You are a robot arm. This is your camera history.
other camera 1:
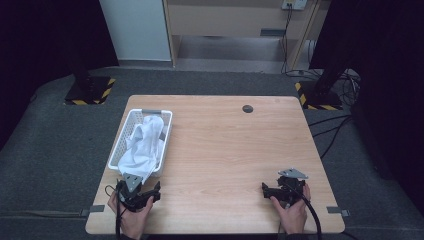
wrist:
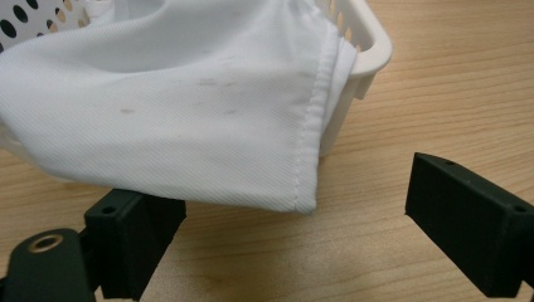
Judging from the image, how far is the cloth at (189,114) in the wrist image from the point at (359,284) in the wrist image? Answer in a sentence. The segment joining the cloth at (189,114) in the wrist image and the point at (359,284) in the wrist image has a length of 0.105 meters.
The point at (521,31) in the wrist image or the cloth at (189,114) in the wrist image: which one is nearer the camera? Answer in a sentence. Between the cloth at (189,114) in the wrist image and the point at (521,31) in the wrist image, the nearer to the camera turns out to be the cloth at (189,114) in the wrist image.
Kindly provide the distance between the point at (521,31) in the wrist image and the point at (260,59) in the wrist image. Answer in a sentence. The estimated distance from the point at (260,59) in the wrist image to the point at (521,31) in the wrist image is 0.279 meters.
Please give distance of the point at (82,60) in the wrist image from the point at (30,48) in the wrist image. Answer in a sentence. Measured in 3D, the distance from the point at (82,60) in the wrist image to the point at (30,48) in the wrist image is 0.016 meters.
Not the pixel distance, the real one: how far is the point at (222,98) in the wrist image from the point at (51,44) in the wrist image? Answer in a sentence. The segment joining the point at (222,98) in the wrist image and the point at (51,44) in the wrist image has a length of 0.058 meters.
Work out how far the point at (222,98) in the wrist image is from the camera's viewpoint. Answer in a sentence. The point at (222,98) in the wrist image has a depth from the camera of 0.081 meters.
